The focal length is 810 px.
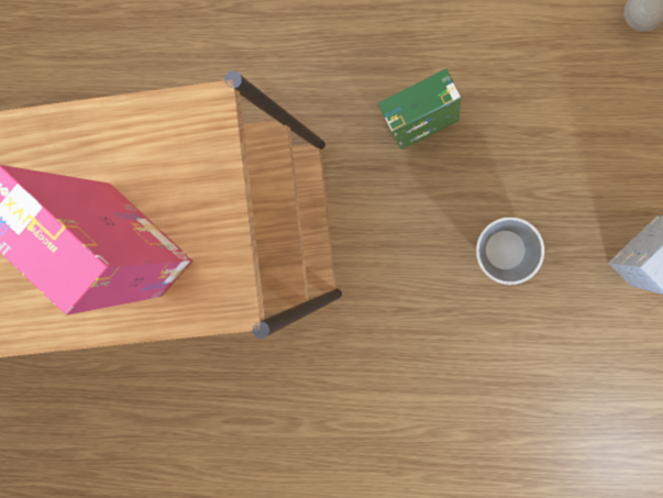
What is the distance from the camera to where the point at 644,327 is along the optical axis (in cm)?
101.7

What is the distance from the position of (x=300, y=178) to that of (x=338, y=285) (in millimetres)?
150

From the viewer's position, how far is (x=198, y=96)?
25.55 inches

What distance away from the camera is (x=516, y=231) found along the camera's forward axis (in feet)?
3.347

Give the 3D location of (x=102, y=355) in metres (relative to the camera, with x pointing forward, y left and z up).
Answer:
(1.122, 0.312, -0.146)

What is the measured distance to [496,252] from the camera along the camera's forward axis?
103.9cm

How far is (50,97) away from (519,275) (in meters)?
0.680

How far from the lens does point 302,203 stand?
106.2 cm

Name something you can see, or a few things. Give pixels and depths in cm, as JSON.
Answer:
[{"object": "box", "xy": [422, 109], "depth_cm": 87.9}, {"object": "ball", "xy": [645, 10], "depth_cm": 96.5}]

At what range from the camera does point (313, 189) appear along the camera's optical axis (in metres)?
1.060

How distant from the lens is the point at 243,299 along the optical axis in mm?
645

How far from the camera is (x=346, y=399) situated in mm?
1074

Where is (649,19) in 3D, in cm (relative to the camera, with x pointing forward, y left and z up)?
(96.8, -39.0, 28.2)
